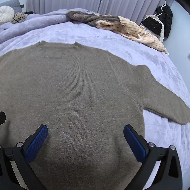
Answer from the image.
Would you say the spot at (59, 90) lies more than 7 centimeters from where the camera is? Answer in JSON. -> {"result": true}
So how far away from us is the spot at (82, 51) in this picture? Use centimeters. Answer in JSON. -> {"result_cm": 24.3}
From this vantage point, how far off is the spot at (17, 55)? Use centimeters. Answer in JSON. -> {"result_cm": 18.2}
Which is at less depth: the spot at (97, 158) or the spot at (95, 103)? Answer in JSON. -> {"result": "spot at (97, 158)"}
